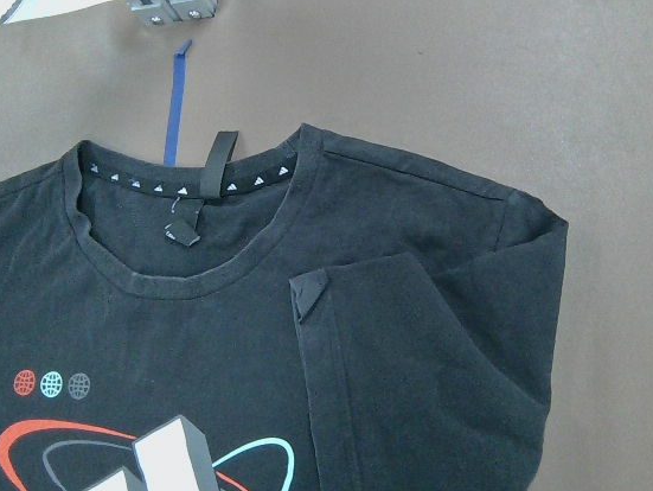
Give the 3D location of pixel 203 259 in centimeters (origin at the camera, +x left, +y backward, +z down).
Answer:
(8.5, -37.9, 0.9)

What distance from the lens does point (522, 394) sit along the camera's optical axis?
29.2cm

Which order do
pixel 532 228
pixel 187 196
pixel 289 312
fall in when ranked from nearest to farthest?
pixel 532 228 < pixel 289 312 < pixel 187 196

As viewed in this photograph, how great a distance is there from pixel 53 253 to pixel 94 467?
0.518 feet

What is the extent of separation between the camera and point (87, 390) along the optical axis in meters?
0.376

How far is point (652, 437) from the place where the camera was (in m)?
0.290

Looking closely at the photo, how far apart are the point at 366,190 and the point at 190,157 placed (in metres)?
0.138

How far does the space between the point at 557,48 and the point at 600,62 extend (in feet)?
0.091

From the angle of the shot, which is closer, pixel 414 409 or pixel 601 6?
pixel 414 409

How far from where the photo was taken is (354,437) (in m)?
0.320

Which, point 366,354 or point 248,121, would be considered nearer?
point 366,354

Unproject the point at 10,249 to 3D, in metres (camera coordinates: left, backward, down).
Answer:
(0.246, -0.421, 0.003)

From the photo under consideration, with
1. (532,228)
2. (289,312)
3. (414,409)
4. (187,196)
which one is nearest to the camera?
(414,409)

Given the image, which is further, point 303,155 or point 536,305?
point 303,155

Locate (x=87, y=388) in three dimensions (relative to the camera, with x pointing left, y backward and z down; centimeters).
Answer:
(16.5, -37.6, 9.9)

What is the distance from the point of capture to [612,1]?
1.178 ft

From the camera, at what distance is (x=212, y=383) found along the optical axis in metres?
0.356

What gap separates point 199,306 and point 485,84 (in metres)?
0.242

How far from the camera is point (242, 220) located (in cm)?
37.8

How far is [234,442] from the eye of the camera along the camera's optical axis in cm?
34.2

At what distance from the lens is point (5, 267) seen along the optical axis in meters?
0.417

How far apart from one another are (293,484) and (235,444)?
4.4 cm

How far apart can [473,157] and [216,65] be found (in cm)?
20.7
